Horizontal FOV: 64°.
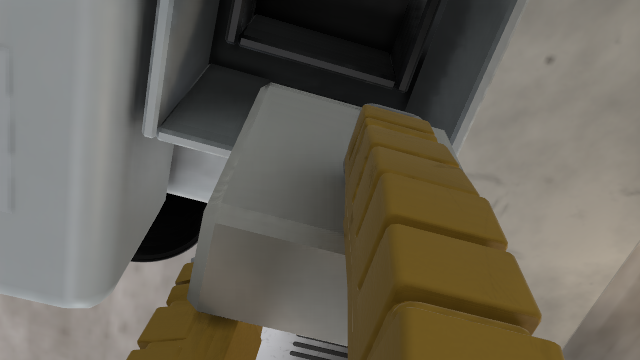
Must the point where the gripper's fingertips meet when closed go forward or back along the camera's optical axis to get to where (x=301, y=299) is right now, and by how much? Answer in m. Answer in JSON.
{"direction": "back", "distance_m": 0.027}

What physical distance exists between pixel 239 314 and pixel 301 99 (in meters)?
0.082

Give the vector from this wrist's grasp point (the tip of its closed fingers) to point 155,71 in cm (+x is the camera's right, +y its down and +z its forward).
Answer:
(-7.1, -6.4, 6.3)

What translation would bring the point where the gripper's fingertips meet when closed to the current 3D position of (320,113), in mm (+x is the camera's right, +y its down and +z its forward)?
(-6, -42, 27)

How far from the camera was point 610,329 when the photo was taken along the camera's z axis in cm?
111.5

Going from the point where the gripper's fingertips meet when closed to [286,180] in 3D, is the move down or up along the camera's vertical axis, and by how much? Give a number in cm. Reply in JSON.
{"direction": "up", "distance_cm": 2.1}

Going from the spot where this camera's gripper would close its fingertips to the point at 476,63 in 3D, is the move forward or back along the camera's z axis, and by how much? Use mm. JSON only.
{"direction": "forward", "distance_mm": 65}

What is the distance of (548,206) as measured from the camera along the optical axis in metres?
0.397

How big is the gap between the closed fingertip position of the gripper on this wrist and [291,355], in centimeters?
75.3

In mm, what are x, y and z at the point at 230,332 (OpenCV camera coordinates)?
(-20, 34, 115)

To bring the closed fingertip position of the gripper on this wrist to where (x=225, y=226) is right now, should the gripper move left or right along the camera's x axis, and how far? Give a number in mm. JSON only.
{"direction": "left", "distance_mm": 25}

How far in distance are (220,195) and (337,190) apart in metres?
0.029

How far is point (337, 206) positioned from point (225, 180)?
0.026 metres

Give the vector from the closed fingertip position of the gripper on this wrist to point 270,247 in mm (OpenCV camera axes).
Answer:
(-16, -7, -33)

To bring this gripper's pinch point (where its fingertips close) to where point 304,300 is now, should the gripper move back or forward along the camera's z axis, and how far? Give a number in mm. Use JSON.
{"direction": "back", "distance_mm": 27}

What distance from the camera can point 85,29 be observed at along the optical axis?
18.6 cm

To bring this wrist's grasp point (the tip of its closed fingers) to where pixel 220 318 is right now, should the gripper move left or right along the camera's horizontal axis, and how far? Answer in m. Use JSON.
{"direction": "left", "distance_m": 0.029}

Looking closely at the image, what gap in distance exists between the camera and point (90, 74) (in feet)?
0.640

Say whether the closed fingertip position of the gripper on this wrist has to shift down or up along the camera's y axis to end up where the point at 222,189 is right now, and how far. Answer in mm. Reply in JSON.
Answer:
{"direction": "up", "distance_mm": 19}

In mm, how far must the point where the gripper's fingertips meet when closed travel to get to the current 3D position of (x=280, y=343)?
735
